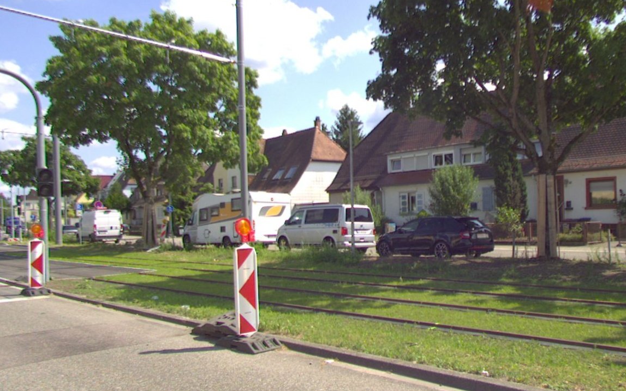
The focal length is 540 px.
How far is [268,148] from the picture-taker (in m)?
57.3

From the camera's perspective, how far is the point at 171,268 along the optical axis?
2094 centimetres

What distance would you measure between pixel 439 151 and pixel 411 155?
243cm

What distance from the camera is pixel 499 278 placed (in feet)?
41.7

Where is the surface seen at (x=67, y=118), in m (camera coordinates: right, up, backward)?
(-13.06, 3.98, -31.26)

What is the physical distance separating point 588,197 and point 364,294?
2002 cm

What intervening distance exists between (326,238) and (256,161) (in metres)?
11.8

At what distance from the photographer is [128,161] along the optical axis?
107 feet

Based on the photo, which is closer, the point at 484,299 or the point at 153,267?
the point at 484,299

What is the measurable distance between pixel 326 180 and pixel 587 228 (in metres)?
29.3

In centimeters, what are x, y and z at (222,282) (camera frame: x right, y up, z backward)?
(-244, -234, -1526)

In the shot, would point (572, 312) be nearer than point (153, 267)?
Yes

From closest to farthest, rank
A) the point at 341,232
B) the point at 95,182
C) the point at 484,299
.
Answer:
the point at 484,299 < the point at 341,232 < the point at 95,182

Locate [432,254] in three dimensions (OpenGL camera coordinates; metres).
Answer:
(3.90, -1.86, -17.34)

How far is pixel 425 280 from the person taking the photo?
43.4 ft

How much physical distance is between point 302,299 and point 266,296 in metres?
1.16

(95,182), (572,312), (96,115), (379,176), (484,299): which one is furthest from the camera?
(95,182)

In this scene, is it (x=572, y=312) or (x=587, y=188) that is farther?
(x=587, y=188)

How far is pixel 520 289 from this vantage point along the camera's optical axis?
10801mm

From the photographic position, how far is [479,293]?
1064cm

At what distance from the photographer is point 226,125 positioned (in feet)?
110

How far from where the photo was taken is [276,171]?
51.6m

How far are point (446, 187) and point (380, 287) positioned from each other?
1738 centimetres
